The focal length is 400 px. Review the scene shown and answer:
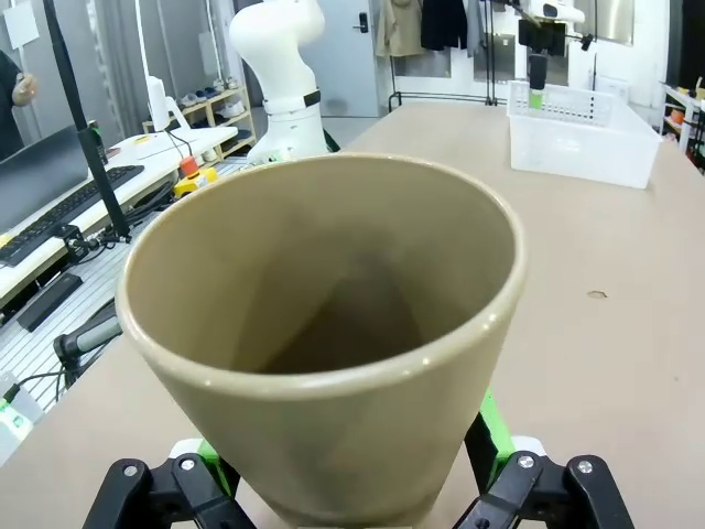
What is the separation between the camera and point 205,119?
2.82 m

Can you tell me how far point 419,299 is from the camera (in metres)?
0.14

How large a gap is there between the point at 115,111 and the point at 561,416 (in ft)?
10.15

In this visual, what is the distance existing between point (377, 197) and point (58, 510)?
26.0 centimetres

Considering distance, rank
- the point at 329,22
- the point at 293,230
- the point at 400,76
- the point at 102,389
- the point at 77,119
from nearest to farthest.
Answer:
1. the point at 293,230
2. the point at 102,389
3. the point at 77,119
4. the point at 329,22
5. the point at 400,76

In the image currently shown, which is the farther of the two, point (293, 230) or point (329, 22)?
point (329, 22)

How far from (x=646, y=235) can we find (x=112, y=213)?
0.72 meters

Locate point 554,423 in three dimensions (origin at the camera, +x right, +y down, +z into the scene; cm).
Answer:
(11.2, 8.4, 19.9)

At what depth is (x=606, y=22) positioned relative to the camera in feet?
8.39

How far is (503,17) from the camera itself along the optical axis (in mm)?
2850

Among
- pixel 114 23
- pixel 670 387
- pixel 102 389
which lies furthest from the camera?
pixel 114 23

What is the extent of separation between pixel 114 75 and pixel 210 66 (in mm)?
904

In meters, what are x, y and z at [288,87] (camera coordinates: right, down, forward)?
(-0.133, -0.358, 0.693)

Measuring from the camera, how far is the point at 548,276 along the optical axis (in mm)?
305

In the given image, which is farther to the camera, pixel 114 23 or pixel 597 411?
pixel 114 23

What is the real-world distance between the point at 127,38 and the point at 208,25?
2.633 ft

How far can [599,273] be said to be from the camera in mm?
299

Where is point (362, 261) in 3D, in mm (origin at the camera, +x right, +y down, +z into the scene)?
(2, -5, 141)

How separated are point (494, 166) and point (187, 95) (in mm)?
2958

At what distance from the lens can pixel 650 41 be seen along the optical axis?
2.47 m

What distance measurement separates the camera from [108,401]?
23.8 centimetres

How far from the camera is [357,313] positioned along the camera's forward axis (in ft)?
0.50

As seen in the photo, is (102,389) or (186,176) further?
(186,176)
